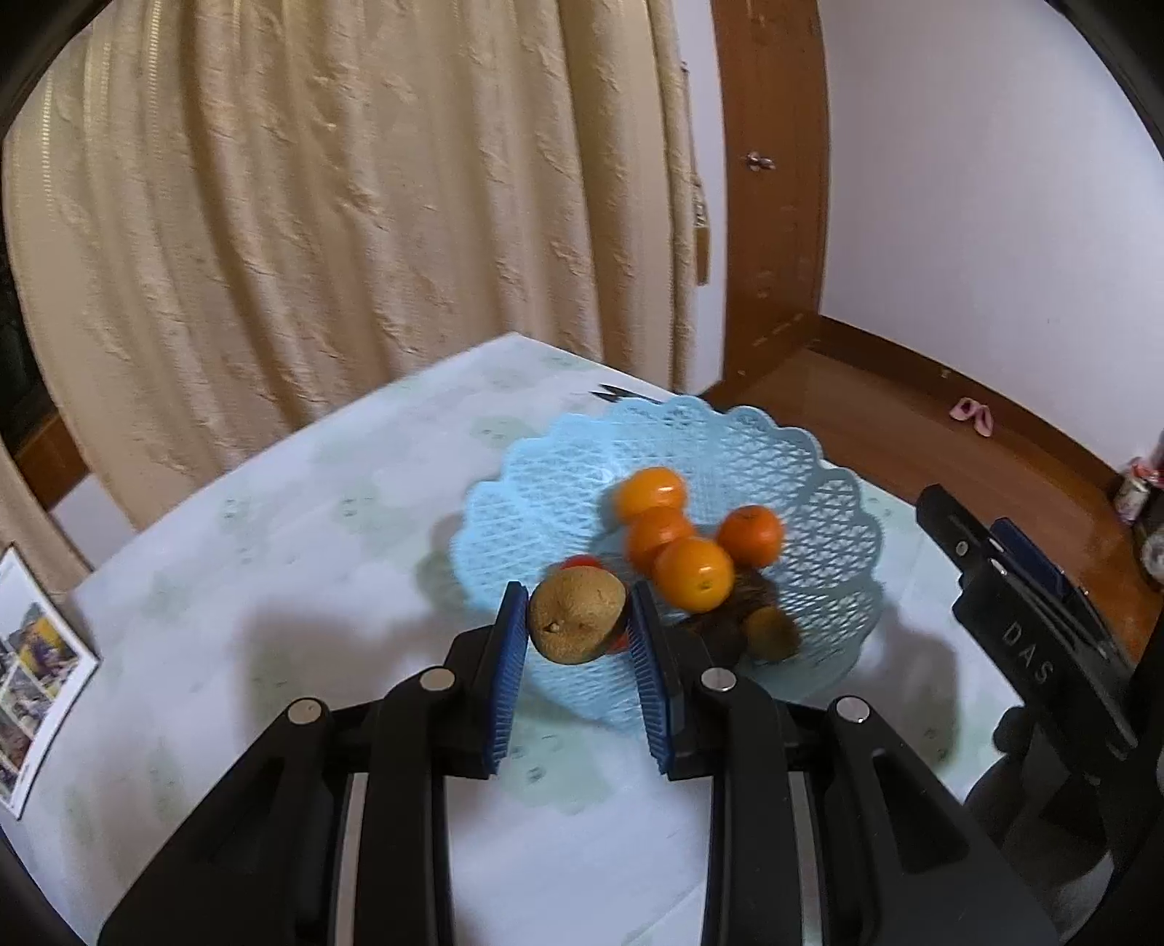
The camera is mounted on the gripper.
* **brown kiwi visible:** true
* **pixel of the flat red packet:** not found
